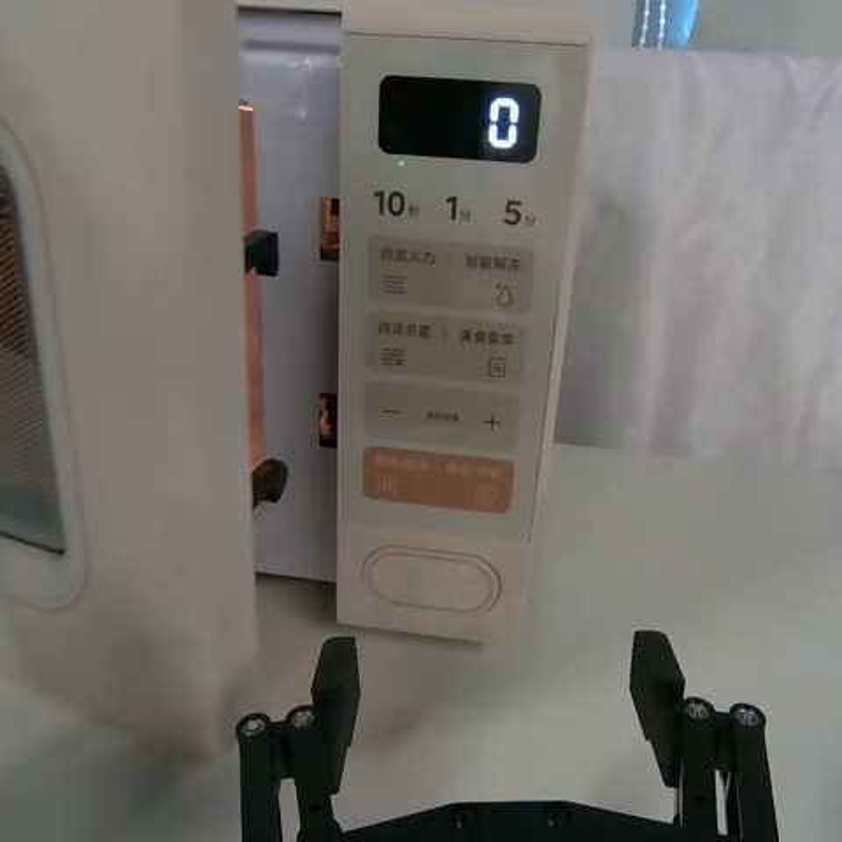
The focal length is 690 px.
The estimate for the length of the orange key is 0.059 m.
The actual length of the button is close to 0.056 m.
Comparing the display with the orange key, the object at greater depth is the orange key.
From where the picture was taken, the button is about 0.286 m away.
